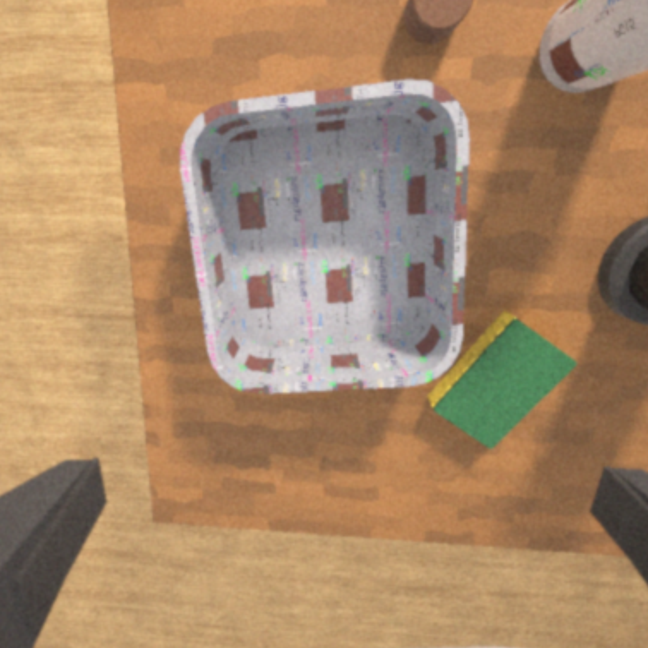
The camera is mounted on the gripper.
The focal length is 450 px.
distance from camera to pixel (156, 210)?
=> 38.6 centimetres
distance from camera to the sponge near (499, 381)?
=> 40.6 centimetres
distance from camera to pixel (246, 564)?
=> 130.1 centimetres
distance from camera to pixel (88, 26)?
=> 90.2 centimetres
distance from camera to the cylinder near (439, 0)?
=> 31.9 centimetres
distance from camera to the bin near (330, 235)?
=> 39.3 centimetres
